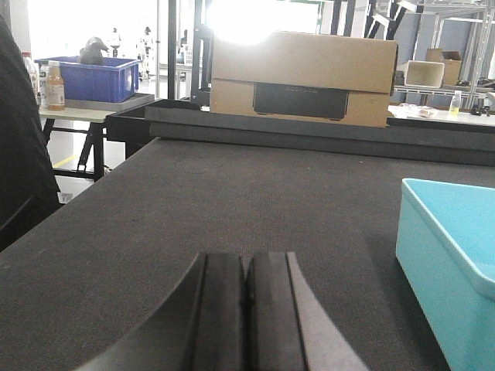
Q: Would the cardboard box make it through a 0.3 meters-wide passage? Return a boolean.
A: true
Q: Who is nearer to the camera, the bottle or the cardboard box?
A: the cardboard box
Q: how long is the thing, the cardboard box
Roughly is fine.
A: approx. 0.5 meters
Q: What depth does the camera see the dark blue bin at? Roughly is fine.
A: approx. 1.8 meters
